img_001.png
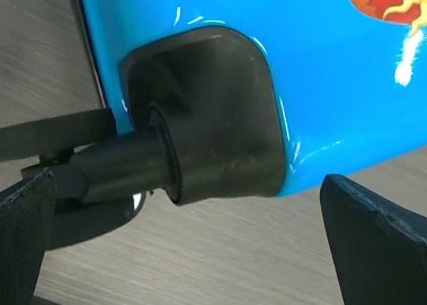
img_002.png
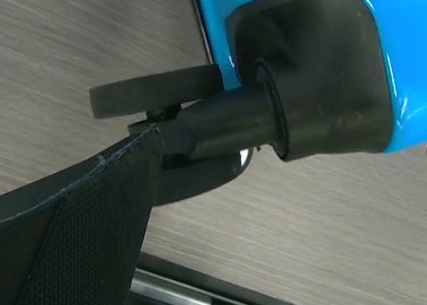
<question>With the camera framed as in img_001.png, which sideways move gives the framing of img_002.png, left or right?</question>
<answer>left</answer>
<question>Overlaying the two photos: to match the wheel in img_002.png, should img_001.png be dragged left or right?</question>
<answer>right</answer>
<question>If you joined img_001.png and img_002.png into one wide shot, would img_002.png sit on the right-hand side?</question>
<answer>no</answer>
